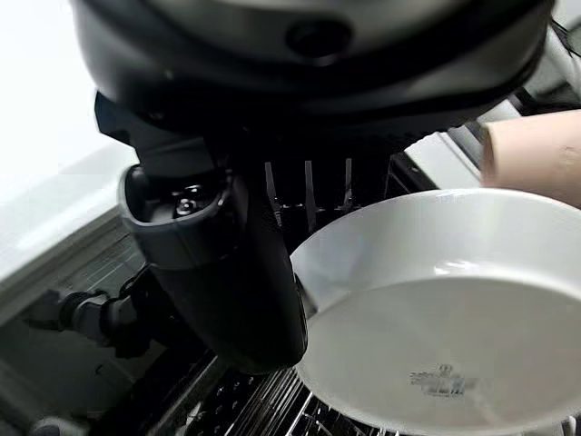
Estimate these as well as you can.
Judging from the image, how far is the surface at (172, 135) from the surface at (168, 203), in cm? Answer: 1.5 centimeters
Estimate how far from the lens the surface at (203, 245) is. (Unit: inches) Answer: 2.4 inches
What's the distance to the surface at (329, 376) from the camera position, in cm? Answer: 14.4 centimeters
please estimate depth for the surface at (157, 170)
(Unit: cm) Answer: 6.3 centimeters
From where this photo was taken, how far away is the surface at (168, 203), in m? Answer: 0.064 meters
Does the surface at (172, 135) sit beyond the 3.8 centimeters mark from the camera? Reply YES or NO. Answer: YES
